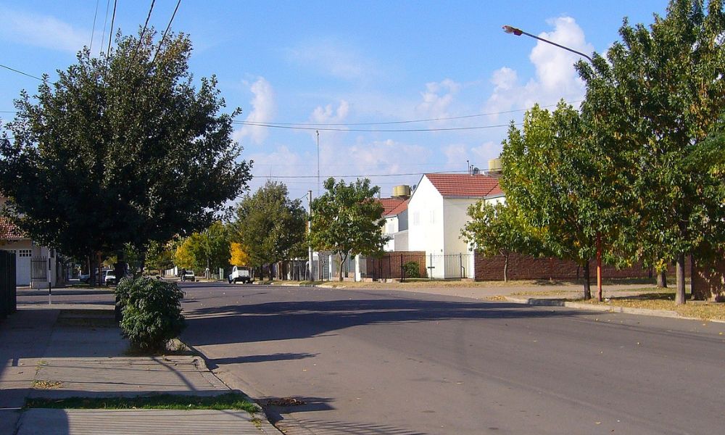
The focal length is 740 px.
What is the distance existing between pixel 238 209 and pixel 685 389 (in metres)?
66.1

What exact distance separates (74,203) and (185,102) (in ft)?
14.0

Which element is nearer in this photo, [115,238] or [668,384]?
[668,384]

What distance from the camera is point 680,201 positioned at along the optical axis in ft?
70.6

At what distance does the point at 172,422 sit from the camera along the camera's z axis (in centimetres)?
781

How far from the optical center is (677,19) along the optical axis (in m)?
21.8

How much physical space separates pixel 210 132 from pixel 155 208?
324 centimetres

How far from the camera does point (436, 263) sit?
177ft

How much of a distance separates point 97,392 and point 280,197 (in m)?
63.3

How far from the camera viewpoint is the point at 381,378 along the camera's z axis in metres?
11.1

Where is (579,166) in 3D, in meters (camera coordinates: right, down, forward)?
(6.66, -1.57, 22.81)

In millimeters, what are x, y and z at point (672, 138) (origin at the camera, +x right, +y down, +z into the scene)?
(9118, -2314, 21891)

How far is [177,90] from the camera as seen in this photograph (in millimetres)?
21484

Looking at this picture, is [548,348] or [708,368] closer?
[708,368]

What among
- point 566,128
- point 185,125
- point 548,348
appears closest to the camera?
point 548,348

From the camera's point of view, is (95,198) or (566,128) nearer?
(95,198)

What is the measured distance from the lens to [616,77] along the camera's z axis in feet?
73.5

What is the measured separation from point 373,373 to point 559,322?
9.22 meters

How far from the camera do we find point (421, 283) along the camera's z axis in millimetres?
47094

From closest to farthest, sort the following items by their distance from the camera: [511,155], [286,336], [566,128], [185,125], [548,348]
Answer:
[548,348] < [286,336] < [185,125] < [566,128] < [511,155]

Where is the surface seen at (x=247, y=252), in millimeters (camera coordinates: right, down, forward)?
(-10946, 3349, 70875)

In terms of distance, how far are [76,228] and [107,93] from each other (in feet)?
12.4

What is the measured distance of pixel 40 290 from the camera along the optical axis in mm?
46969
